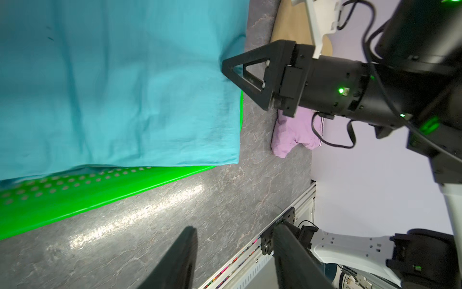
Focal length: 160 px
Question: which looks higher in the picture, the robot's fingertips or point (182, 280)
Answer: In the picture, the robot's fingertips appear higher than point (182, 280).

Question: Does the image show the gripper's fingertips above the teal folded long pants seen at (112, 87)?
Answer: No.

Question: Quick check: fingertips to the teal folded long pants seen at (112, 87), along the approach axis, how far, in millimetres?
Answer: Close to 93 millimetres.

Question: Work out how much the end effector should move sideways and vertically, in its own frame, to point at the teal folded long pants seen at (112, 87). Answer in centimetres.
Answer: It's 11.0 centimetres left and 6.3 centimetres up.

